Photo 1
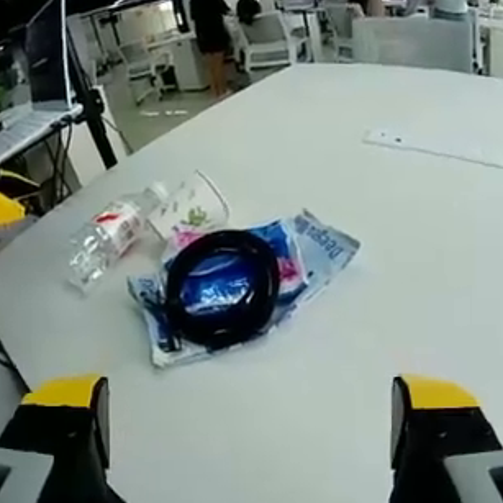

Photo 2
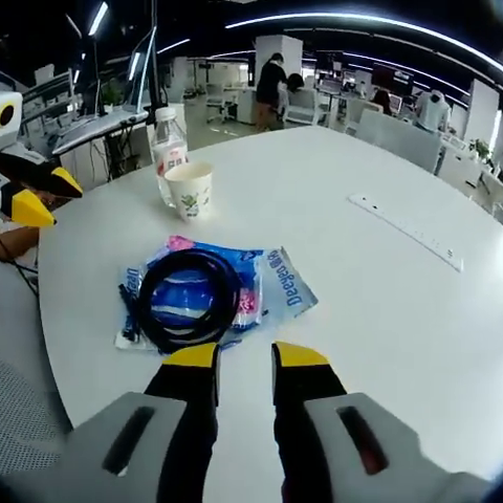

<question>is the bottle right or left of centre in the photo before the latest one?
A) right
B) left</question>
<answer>B</answer>
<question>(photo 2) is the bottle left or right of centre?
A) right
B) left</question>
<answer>B</answer>
